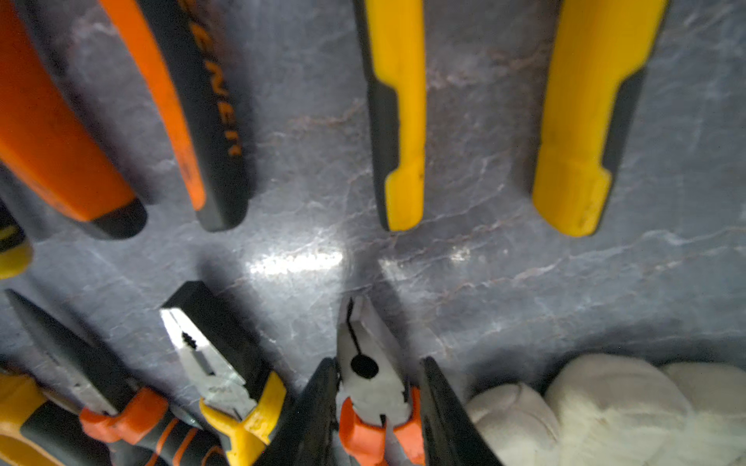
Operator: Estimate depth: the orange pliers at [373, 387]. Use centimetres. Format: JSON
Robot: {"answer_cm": 9.3}
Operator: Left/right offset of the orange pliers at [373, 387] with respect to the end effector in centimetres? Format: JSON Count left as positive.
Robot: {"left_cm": 0.1}
